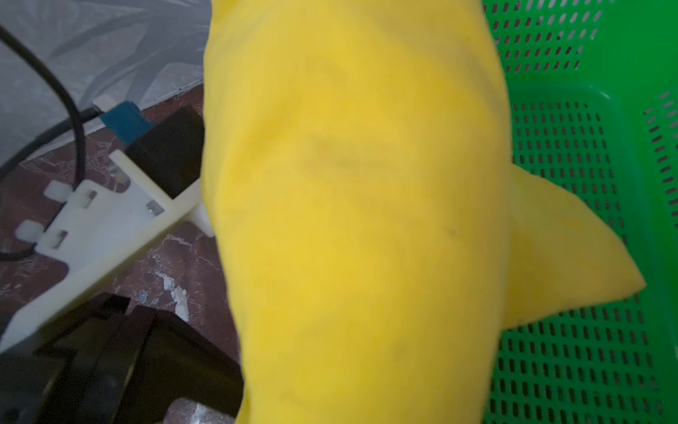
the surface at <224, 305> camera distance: 25.4 cm
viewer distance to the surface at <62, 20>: 30.6 cm
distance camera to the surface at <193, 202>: 11.2 cm
